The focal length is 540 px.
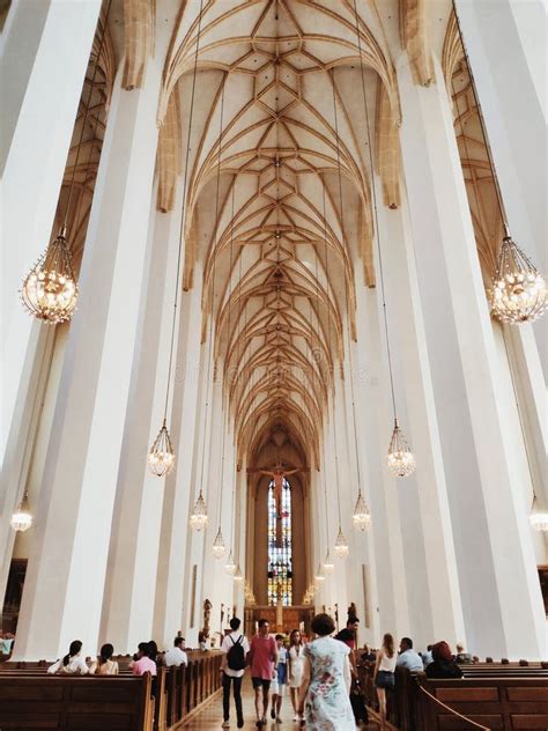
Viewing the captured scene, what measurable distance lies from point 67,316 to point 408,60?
8679 millimetres

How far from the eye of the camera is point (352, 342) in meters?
18.4

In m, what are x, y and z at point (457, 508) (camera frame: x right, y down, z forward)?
(2.38, 1.85, 6.97)

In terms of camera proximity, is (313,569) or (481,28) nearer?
(481,28)

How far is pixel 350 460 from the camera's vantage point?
18.8 m

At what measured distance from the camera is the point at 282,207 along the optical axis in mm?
18422

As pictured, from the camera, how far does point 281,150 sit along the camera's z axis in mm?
16281

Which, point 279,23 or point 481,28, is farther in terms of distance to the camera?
point 279,23

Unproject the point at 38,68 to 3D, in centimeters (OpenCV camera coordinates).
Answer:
(-199, -251, 454)

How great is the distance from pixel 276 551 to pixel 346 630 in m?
32.0

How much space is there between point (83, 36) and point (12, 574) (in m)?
14.2

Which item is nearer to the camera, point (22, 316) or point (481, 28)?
point (22, 316)

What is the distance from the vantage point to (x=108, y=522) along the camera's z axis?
730 cm

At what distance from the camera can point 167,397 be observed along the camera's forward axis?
11.2 metres

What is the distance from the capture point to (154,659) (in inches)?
275

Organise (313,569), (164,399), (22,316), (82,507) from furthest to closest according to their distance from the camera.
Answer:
1. (313,569)
2. (164,399)
3. (82,507)
4. (22,316)

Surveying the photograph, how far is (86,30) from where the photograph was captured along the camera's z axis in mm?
5352

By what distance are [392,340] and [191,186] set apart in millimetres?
6737

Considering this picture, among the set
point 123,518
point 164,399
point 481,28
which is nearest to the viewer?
point 481,28

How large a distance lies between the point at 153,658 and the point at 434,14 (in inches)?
476

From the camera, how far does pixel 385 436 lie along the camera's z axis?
13.0 meters

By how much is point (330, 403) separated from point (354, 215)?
959 centimetres

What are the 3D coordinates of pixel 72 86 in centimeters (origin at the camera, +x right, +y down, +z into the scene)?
(-189, -262, 503)
